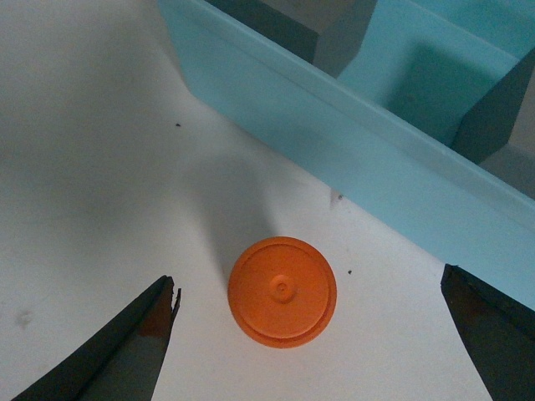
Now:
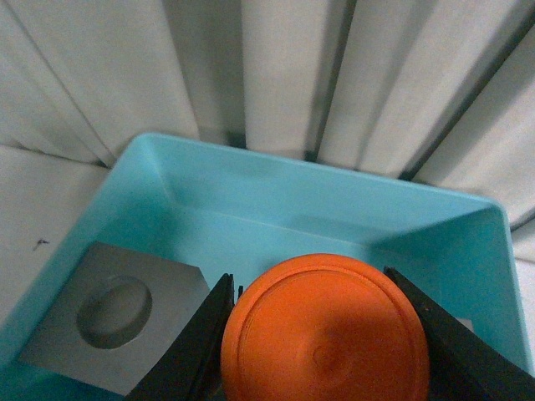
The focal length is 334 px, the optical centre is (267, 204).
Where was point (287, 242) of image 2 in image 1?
[445, 32]
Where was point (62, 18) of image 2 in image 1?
out of view
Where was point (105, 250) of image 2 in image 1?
out of view
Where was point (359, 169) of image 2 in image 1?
out of view
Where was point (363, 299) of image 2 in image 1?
moved
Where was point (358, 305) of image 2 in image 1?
moved
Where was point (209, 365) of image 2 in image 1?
on the gripper
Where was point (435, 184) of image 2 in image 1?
out of view
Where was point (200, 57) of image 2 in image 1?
out of view
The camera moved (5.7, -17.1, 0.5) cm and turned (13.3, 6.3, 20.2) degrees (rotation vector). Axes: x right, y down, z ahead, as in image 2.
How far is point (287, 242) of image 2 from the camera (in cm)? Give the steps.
In image 1: (445, 32)
Lens distortion: small
With the camera's turn undone = (445, 32) rotated by (-13.3, -6.3, -20.2) degrees = (339, 88)
Disparity in y = 88 − 242 = -154 px
Pixels from centre = 88 − 204 = -116 px
Depth = (focal length × move down − pixels from centre × move ahead) ÷ disparity = (334 × (-17.1) − (-116) × 0.5) ÷ (-154) = (-5711.4 − (-58)) ÷ (-154) = -5653.4 ÷ (-154) = 36.7 cm
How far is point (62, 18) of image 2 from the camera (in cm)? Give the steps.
In image 1: out of view, so can't triangulate
Depth ≈ 23.0 cm
